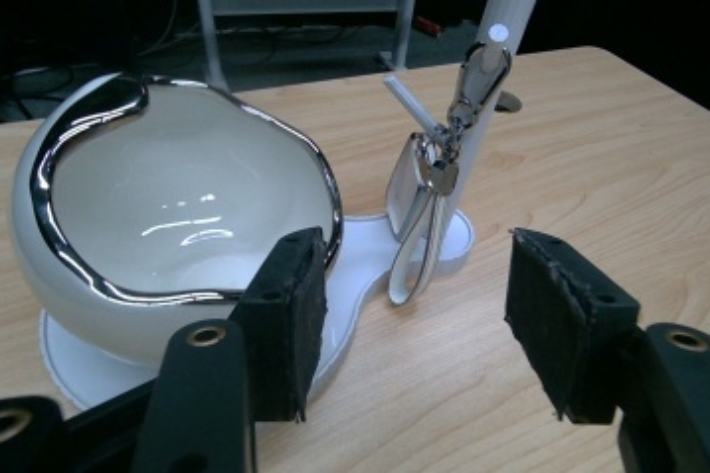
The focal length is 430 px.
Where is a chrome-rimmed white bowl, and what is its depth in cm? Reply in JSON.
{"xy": [167, 179], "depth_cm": 22.8}
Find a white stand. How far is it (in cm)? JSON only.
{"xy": [93, 377], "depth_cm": 20.3}
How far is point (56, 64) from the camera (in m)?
1.571
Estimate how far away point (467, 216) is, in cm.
33.0
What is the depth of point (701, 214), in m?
0.367
